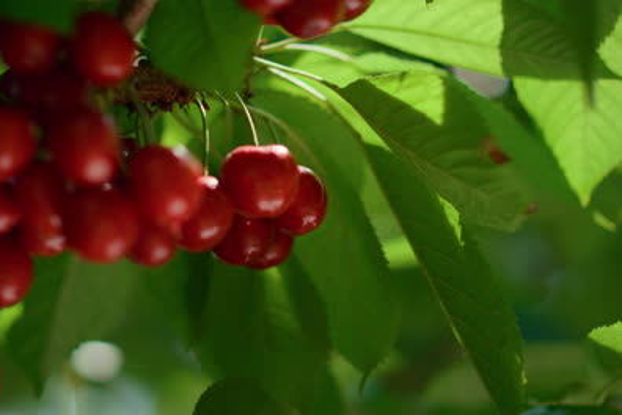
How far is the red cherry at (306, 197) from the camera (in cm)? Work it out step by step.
Endpoints: (313, 171), (286, 233)
Physical size ≈ 2.0 cm
Size in pixels = √((313 − 286)² + (233 − 171)²) = 68 px
Focal length ≈ 3430 px
Depth = focal length × physical size / size in pixels = 3430 × 2.0 / 68 = 100.9 cm
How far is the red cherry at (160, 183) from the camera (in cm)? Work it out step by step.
Endpoints: (164, 146), (165, 228)
Physical size ≈ 2.2 cm
Size in pixels = √((165 − 164)² + (228 − 146)²) = 82 px
Depth = focal length × physical size / size in pixels = 3430 × 2.2 / 82 = 92.0 cm
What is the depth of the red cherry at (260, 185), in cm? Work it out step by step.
Endpoints: (220, 180), (299, 180)
Physical size ≈ 2.2 cm
Size in pixels = 299 − 220 = 79 px
Depth = focal length × physical size / size in pixels = 3430 × 2.2 / 79 = 95.5 cm
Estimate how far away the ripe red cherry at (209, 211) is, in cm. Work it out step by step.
Endpoints: (215, 177), (189, 251)
Physical size ≈ 2.2 cm
Size in pixels = √((215 − 189)² + (251 − 177)²) = 78 px
Depth = focal length × physical size / size in pixels = 3430 × 2.2 / 78 = 96.7 cm
